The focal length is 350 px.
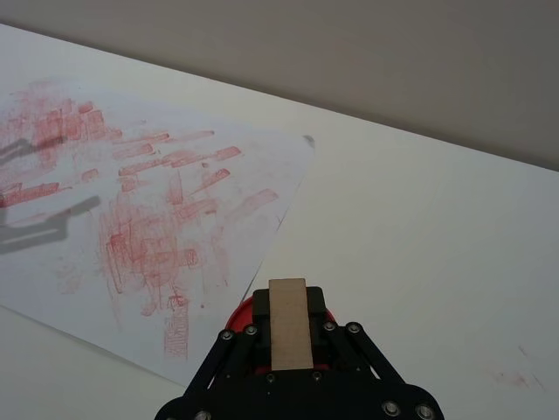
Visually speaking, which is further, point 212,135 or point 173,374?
point 212,135

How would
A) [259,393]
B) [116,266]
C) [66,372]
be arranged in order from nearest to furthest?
[259,393] → [66,372] → [116,266]

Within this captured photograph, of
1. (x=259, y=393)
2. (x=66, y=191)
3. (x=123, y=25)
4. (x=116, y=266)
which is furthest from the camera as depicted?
(x=123, y=25)

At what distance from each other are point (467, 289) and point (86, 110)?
1.109ft

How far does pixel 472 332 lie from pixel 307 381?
0.454ft

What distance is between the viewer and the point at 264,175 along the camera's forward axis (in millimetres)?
264

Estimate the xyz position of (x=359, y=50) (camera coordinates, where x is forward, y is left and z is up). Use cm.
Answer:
(27.6, -6.4, 12.9)

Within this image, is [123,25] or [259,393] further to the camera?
[123,25]

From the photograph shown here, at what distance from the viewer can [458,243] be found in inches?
8.91

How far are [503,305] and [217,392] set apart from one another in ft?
0.60

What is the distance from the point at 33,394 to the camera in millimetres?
182

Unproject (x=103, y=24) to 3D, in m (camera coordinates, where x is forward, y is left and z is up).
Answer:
(0.375, 0.194, 0.204)

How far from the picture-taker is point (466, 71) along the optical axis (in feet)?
0.82

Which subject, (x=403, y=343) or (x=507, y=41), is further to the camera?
(x=507, y=41)

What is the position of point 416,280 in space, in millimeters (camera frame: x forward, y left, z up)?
(216, -86, -44)

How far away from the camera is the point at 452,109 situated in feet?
0.91

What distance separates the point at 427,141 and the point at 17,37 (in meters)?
0.45

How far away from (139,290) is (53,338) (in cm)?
5.3

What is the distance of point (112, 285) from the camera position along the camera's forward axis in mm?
217

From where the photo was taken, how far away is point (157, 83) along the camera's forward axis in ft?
1.09

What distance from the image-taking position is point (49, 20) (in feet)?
1.33

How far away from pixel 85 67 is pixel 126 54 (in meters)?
0.06

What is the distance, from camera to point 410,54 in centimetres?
26.0
